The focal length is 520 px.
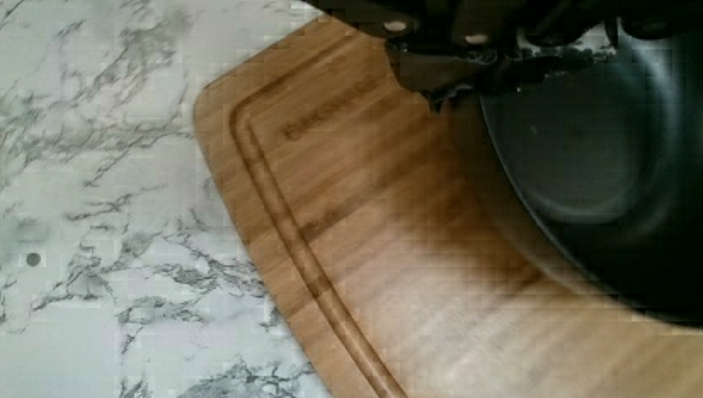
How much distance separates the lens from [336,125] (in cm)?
23.9

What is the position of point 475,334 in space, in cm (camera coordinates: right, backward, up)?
(5.5, -23.1, -5.9)

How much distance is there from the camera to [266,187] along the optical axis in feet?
0.77

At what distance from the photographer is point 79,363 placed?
0.24 m

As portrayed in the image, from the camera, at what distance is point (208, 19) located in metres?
0.26

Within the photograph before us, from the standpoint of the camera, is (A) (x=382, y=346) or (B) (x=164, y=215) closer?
(A) (x=382, y=346)

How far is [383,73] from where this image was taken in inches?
9.60

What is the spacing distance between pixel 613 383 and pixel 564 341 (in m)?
0.03

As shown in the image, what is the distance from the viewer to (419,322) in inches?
9.05

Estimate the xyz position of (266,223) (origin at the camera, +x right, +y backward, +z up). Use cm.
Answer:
(-3.7, -23.1, -1.1)

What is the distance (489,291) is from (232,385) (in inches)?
4.83

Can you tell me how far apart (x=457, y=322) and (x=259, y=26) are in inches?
6.77

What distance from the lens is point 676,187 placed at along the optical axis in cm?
23.4

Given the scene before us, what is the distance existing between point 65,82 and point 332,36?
0.430ft

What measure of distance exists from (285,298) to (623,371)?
0.15m

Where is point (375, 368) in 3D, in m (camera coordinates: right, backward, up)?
(0.010, -0.227, -0.073)

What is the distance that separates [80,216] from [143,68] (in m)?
0.08

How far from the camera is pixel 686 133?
237 millimetres

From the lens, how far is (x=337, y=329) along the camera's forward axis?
228 mm
